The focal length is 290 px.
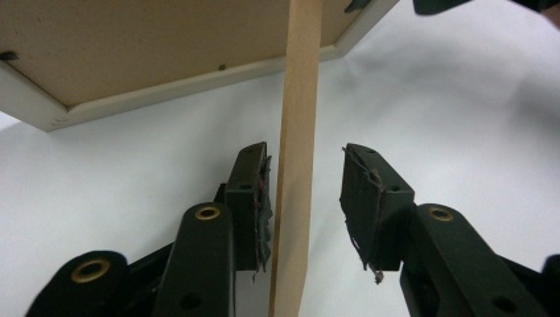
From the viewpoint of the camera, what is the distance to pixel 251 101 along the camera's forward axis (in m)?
0.23

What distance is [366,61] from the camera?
27.6cm

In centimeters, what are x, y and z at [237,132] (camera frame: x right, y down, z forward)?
(-3.2, -2.0, 21.6)

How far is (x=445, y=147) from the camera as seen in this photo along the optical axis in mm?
232

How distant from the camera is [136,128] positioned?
0.682 feet

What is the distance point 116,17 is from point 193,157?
0.10 meters

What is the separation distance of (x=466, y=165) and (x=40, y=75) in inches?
11.28

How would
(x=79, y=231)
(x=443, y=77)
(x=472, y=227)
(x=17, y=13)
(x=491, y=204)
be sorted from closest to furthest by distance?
(x=472, y=227), (x=17, y=13), (x=79, y=231), (x=491, y=204), (x=443, y=77)

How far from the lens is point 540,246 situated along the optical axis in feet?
0.65

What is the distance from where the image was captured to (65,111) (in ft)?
0.60

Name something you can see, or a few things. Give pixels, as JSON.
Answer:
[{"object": "stand", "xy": [297, 164]}]

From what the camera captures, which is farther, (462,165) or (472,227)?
(462,165)

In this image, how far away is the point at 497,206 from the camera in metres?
0.21

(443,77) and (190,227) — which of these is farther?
(443,77)

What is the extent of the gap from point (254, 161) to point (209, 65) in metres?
0.14

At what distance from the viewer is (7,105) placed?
0.15 m

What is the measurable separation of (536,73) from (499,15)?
0.10m

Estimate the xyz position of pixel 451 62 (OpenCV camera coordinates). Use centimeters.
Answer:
(17.4, -9.8, 29.0)
